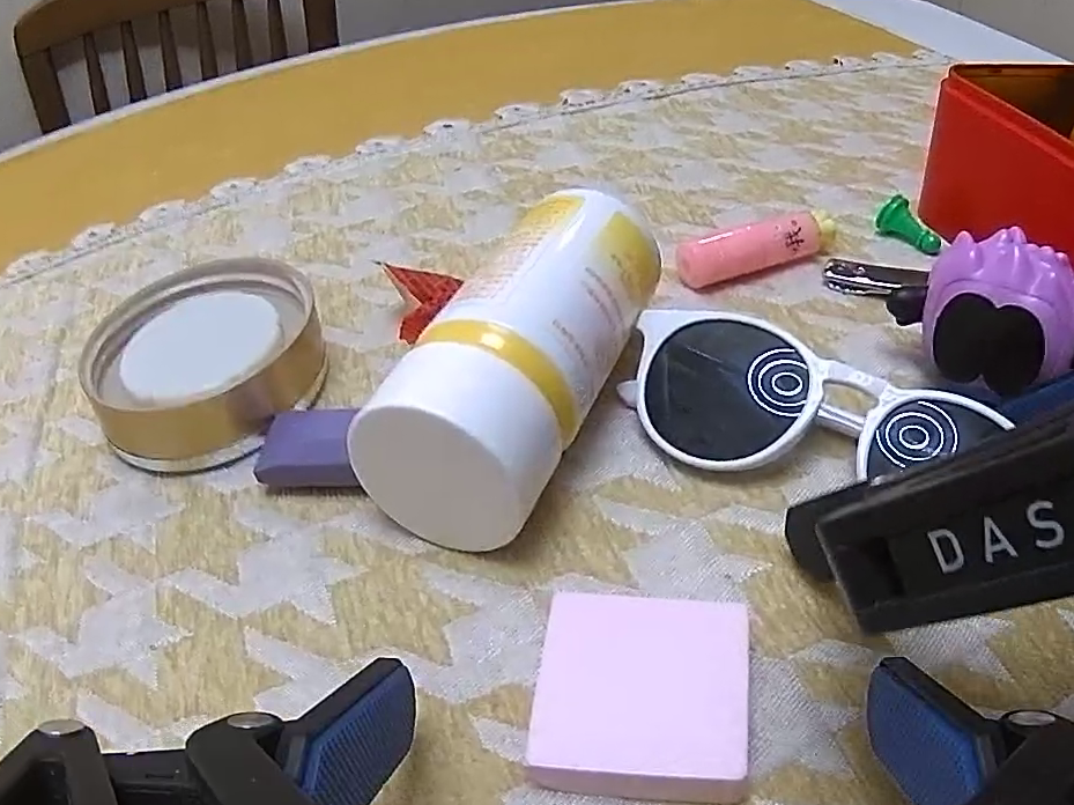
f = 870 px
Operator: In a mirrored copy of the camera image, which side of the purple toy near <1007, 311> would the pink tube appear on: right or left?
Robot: Right
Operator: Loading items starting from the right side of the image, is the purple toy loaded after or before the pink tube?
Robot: Before
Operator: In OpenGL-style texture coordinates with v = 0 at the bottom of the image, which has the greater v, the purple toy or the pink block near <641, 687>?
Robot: The purple toy
